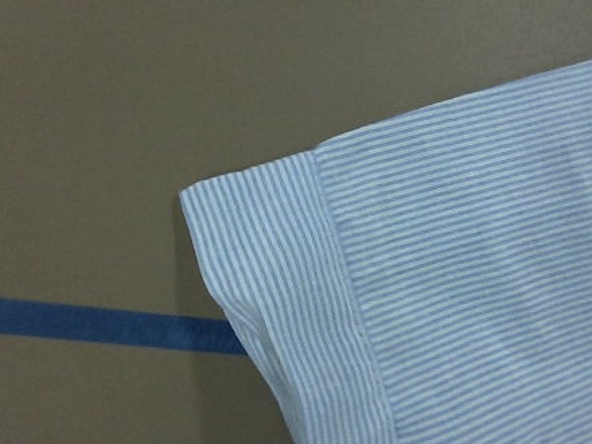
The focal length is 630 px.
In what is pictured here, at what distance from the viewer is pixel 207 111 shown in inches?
7.68

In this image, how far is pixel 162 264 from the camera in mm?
190

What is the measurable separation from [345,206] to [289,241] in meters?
0.02

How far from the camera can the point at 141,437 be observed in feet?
0.61

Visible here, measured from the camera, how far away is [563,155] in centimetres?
21.5

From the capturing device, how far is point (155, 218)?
0.624 feet

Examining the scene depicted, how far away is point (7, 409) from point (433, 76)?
167 mm

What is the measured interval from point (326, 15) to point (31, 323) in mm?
132

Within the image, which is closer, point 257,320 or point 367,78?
point 257,320

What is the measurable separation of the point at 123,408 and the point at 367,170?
103 millimetres

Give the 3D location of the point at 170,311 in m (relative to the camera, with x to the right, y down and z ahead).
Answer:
(-0.038, 0.027, 0.190)

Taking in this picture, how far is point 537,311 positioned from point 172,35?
14.9cm

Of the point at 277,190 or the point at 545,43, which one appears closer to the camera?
the point at 277,190

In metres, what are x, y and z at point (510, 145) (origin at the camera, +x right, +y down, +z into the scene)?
(0.073, -0.026, 0.211)

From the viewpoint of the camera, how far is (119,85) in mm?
190

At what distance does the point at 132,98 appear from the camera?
191 millimetres

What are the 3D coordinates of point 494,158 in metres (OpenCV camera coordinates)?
(0.067, -0.022, 0.210)

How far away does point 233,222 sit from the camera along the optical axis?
7.37 inches

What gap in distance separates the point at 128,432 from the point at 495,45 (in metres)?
0.17

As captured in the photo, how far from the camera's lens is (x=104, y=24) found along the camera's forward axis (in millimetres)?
190
